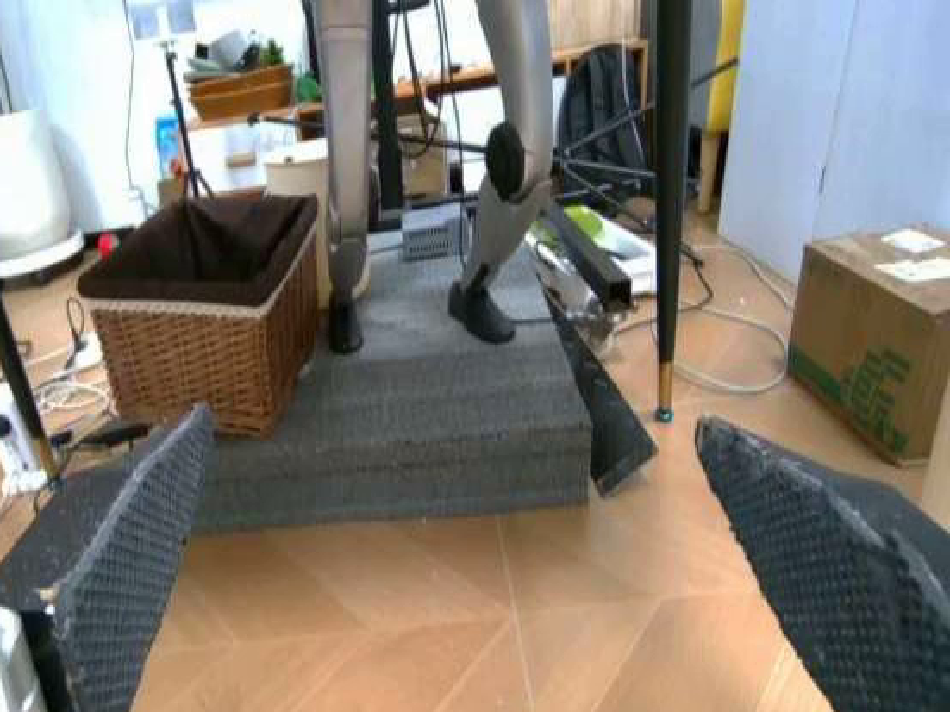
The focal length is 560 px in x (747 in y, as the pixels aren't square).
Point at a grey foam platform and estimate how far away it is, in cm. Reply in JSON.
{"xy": [399, 416], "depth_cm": 96.4}
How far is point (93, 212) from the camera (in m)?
2.573
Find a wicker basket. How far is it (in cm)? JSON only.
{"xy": [200, 300], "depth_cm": 88.8}
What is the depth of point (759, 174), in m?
1.527
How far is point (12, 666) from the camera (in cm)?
6.3
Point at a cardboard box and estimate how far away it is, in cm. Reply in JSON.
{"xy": [873, 338], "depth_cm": 90.4}
